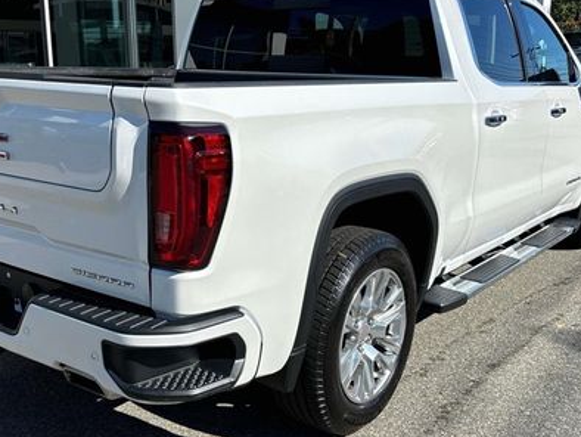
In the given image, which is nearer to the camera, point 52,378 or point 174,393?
point 174,393

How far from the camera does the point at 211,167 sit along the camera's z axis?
7.52 feet

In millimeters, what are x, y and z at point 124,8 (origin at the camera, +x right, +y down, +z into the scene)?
(-2826, -3575, 12510)

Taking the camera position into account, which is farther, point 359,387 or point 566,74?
point 566,74

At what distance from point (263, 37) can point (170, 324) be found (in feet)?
8.50

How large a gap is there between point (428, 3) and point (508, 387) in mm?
2003

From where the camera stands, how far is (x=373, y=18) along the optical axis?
13.4 feet

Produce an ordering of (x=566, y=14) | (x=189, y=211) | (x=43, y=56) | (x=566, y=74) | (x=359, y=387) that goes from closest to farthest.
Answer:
(x=189, y=211), (x=359, y=387), (x=566, y=74), (x=43, y=56), (x=566, y=14)

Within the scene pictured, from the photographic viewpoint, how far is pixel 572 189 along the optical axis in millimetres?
5745

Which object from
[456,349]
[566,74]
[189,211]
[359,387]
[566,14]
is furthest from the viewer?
[566,14]

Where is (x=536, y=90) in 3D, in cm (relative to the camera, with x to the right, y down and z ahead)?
(148, -77, 462)

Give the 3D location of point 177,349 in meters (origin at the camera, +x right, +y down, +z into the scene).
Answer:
(-0.36, 0.42, 2.37)

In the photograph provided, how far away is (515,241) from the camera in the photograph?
517 centimetres

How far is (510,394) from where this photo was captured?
379 cm

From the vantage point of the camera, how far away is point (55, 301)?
2546 mm

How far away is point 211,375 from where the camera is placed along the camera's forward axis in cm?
250

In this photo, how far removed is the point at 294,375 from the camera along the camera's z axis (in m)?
2.84

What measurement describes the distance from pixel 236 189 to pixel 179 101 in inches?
13.3

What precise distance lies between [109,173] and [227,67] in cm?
243

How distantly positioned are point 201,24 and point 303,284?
8.33 ft

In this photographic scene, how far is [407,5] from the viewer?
3.97m

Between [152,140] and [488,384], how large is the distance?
96.0 inches

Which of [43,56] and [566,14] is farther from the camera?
[566,14]
